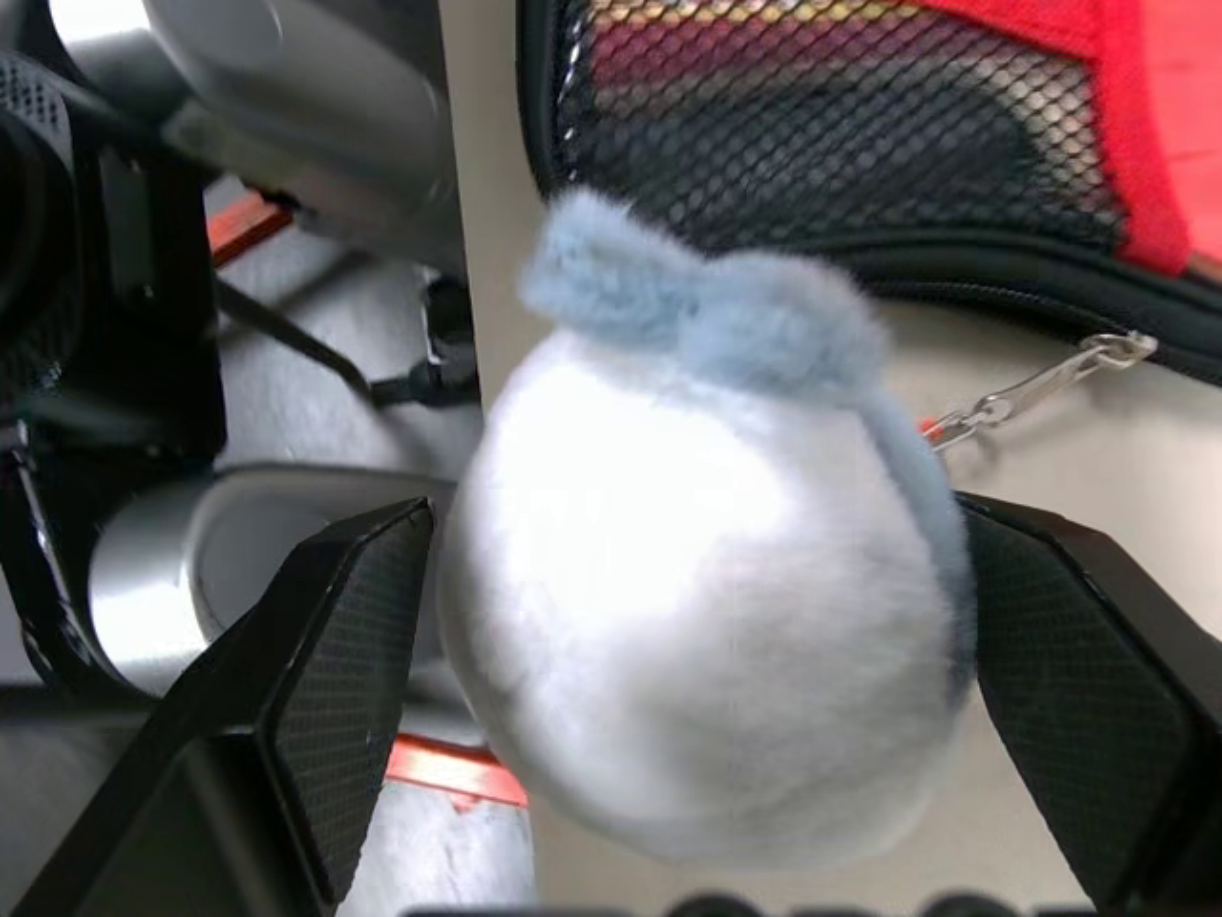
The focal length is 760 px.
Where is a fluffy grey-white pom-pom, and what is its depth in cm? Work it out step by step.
Pixel: (709, 612)
Edge pixels: (633, 844), (814, 262)
Size in pixels = √((814 − 633)² + (844 − 262)²) = 609 px
Physical size ≈ 6.6 cm
Depth = focal length × physical size / size in pixels = 760 × 6.6 / 609 = 8.2 cm
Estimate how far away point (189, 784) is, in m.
0.057
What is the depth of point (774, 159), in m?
0.152
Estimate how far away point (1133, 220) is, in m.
0.141
